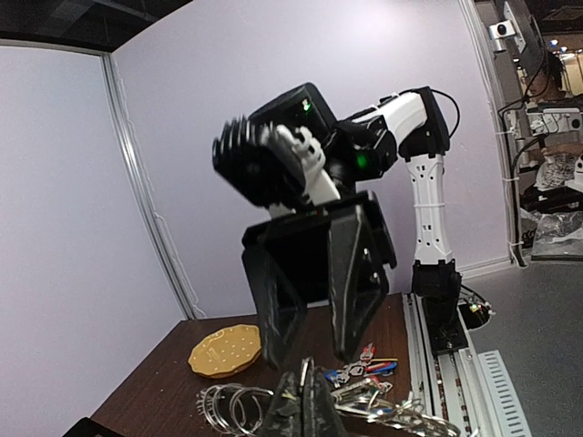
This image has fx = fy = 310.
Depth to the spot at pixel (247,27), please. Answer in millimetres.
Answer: 673 millimetres.
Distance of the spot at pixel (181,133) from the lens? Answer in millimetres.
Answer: 810 millimetres.
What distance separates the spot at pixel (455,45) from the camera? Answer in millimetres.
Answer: 573 millimetres.
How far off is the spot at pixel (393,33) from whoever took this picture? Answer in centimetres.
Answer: 60.1 centimetres.
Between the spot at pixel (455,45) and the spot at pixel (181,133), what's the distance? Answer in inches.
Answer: 30.0 inches.
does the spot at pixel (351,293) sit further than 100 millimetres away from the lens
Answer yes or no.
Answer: Yes.
